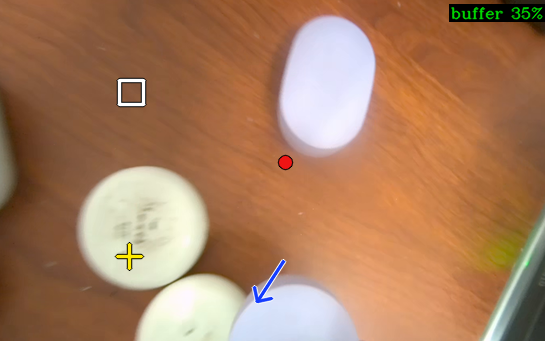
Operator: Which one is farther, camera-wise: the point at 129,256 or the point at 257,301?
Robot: the point at 129,256
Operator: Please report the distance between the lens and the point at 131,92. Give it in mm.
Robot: around 146 mm
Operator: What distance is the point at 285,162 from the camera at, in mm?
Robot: around 143 mm
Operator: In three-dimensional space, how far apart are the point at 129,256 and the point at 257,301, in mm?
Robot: around 66 mm
